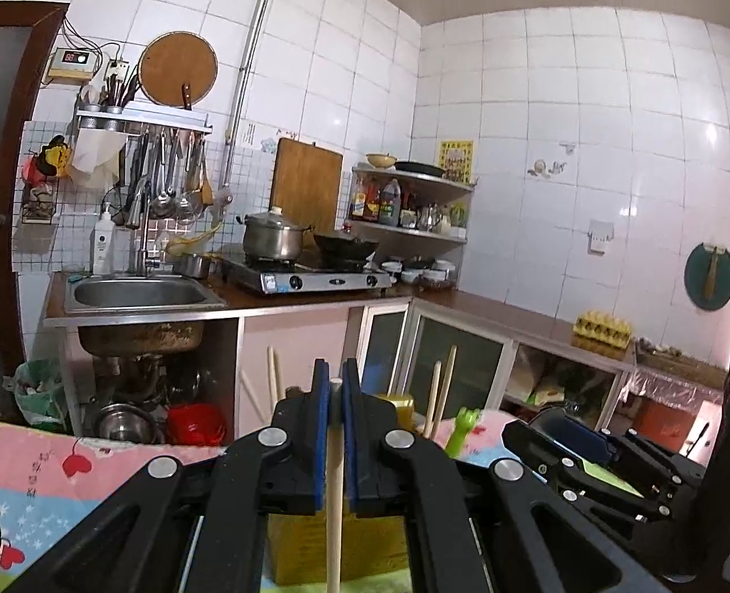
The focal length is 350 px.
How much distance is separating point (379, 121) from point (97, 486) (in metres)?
2.303

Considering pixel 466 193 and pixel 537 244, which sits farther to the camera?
pixel 466 193

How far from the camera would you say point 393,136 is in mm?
2217

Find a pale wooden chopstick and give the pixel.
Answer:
(333, 536)

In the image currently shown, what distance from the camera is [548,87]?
5.378ft

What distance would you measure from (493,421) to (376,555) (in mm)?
391

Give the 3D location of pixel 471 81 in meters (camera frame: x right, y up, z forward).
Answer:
(0.747, 1.429, 1.974)

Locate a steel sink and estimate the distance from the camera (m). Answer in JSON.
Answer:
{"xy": [139, 294], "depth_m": 0.985}

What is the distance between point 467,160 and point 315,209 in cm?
103.6

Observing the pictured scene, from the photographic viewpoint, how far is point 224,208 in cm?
144.7

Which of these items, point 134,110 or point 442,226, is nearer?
point 134,110

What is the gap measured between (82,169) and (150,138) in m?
0.328

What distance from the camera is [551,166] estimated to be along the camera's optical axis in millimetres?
1714

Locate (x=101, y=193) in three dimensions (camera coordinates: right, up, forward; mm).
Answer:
(-1034, 404, 1063)

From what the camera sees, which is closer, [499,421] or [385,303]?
[499,421]

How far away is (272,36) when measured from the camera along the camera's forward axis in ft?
4.545

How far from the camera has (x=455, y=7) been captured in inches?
70.74

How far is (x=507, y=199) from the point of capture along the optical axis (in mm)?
1923

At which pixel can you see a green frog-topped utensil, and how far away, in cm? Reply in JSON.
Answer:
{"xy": [463, 425], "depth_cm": 27.1}

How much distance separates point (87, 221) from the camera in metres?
1.048
